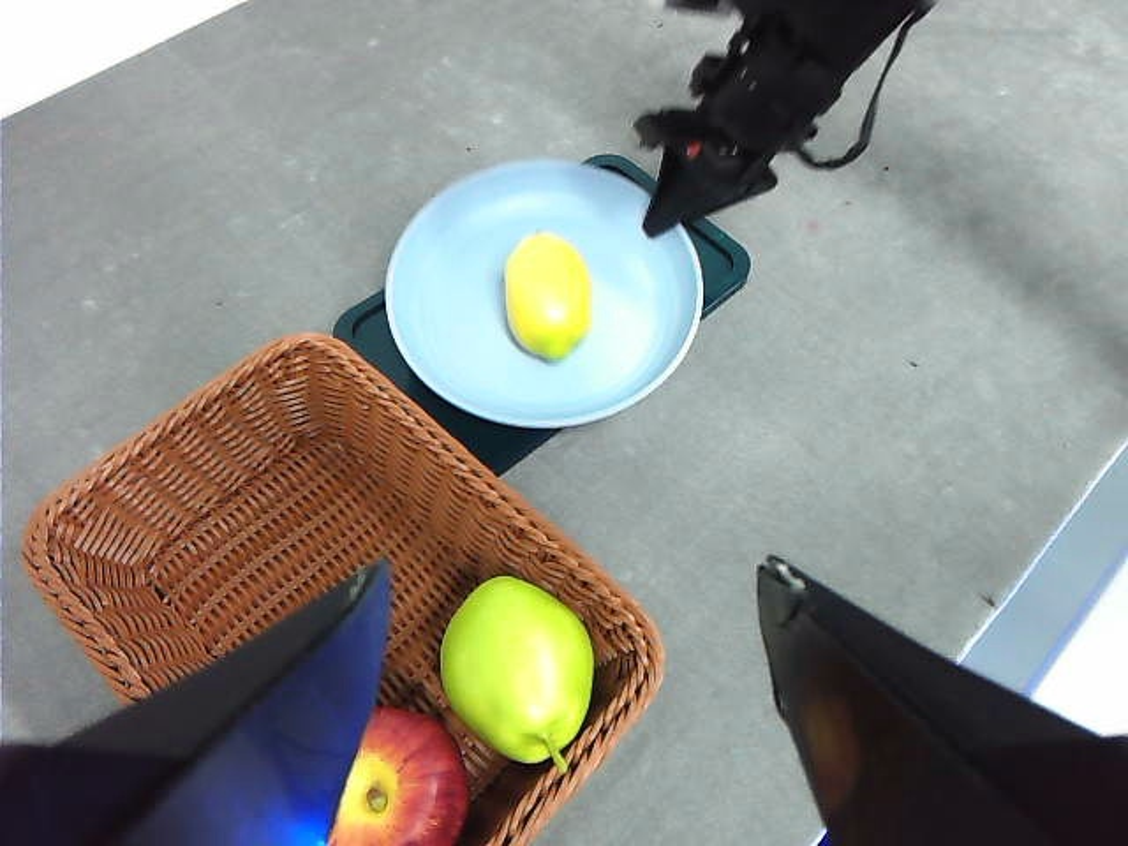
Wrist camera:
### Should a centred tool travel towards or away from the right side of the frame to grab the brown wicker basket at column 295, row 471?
Away from.

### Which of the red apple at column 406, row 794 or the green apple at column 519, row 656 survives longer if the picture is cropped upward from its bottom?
The green apple.

